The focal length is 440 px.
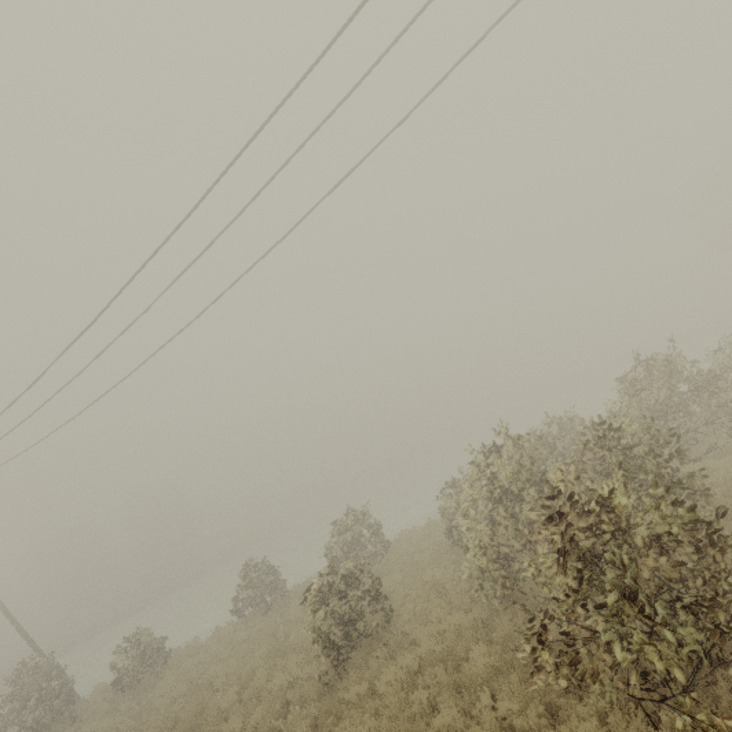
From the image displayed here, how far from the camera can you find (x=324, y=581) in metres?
11.6

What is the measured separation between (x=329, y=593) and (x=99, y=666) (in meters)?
29.1

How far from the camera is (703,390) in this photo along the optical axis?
12617mm

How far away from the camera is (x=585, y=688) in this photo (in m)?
5.42

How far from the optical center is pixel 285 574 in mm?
30953

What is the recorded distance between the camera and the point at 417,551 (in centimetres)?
1722

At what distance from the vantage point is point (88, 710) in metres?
18.5

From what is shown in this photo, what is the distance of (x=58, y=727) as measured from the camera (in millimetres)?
17412

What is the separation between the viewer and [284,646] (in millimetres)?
13840

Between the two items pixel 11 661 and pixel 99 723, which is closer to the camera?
pixel 99 723

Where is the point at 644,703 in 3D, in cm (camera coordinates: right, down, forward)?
(366, 443, 552)

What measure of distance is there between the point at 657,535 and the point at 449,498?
35.9 feet

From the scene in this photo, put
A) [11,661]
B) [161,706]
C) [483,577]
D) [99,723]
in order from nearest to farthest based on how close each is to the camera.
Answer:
1. [483,577]
2. [161,706]
3. [99,723]
4. [11,661]

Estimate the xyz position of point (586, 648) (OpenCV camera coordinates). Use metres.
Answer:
(2.83, 3.61, 5.42)

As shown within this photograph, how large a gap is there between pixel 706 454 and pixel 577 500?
10.8 metres

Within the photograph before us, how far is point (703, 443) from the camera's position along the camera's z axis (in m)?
13.4

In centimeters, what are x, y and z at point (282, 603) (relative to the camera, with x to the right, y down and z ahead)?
(-354, 1039, 1939)

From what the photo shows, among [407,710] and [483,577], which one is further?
[483,577]

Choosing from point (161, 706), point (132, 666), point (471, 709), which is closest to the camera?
point (471, 709)

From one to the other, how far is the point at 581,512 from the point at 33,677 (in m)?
24.9

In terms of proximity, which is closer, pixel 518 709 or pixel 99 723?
pixel 518 709
